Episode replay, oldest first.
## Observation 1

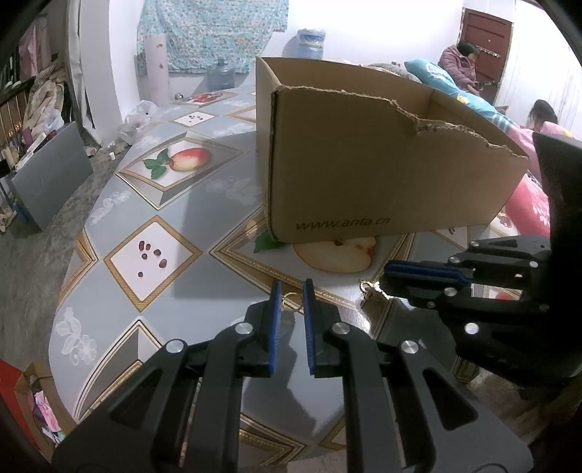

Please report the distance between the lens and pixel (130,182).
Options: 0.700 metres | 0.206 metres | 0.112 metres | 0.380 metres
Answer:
0.206 metres
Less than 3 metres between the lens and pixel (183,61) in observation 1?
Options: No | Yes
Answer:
Yes
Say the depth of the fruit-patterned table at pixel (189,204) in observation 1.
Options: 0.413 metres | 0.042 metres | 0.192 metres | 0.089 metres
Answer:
0.192 metres
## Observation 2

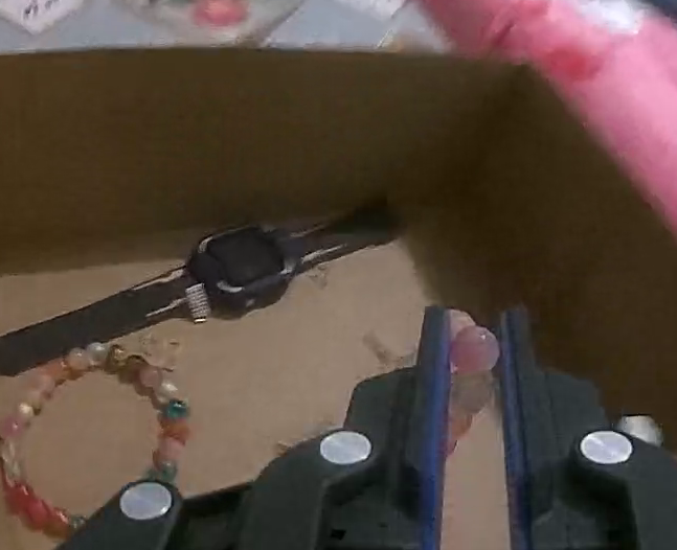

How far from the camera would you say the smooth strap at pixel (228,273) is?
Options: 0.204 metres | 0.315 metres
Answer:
0.315 metres
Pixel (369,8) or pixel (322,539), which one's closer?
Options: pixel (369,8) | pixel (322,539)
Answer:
pixel (322,539)
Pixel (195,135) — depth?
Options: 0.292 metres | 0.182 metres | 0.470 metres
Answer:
0.292 metres
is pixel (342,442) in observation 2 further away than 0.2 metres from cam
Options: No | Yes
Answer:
No
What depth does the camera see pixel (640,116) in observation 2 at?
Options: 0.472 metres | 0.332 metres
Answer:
0.472 metres
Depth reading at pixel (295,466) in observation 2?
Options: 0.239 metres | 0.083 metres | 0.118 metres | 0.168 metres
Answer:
0.083 metres
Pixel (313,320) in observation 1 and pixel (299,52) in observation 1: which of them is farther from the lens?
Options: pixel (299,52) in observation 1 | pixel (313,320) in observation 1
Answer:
pixel (299,52) in observation 1
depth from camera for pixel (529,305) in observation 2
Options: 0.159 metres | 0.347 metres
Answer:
0.347 metres
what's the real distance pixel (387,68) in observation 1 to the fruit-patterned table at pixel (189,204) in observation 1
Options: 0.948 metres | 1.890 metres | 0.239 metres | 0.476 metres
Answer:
0.948 metres
